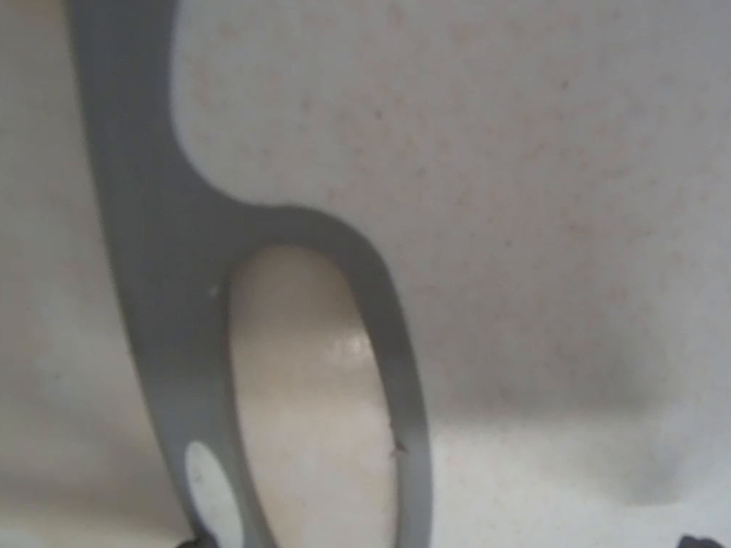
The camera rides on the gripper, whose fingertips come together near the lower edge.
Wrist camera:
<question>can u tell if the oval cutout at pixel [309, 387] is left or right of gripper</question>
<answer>Left</answer>
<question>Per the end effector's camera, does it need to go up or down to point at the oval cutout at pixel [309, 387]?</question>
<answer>Up</answer>
